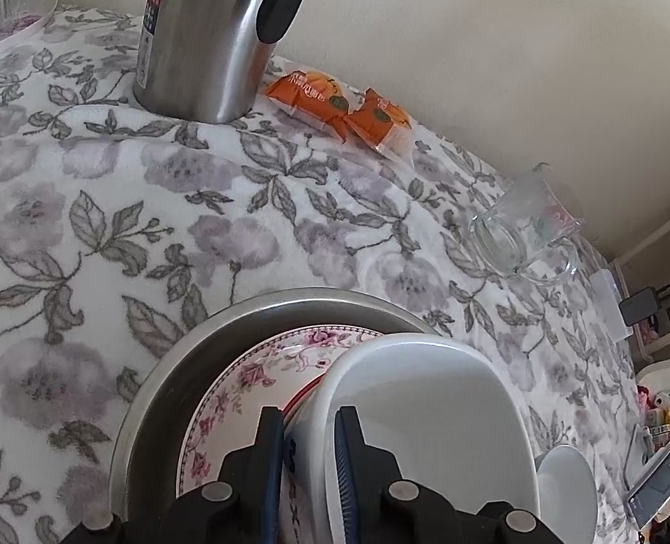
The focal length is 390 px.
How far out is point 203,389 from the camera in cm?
16.3

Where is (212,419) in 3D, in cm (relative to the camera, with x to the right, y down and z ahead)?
(-5.6, 6.7, 16.1)

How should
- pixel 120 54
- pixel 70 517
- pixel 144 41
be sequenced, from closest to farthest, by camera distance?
pixel 70 517, pixel 144 41, pixel 120 54

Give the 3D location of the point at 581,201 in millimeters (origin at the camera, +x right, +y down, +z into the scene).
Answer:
(448, -141, 592)

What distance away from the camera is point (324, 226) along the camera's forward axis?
320 mm

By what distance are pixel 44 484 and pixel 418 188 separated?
0.407 metres

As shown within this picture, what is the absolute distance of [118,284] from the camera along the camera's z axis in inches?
8.62

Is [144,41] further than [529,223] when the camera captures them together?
No

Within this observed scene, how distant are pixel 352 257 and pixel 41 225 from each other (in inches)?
9.50

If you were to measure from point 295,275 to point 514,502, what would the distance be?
0.208 meters

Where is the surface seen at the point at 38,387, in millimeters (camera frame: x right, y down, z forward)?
(-168, 61, 164)

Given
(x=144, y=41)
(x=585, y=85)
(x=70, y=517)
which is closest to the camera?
(x=70, y=517)

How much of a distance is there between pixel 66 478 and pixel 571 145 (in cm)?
72.0

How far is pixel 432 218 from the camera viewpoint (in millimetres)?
377

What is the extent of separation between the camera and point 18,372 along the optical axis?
0.162m

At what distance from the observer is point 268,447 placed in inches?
3.63

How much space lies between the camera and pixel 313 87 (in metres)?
0.364

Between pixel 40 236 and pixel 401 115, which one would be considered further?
pixel 401 115

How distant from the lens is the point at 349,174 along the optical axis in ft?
1.156

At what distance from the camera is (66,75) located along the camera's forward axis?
29.2 centimetres

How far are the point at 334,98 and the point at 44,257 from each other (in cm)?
30.6

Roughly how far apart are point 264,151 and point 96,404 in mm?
243
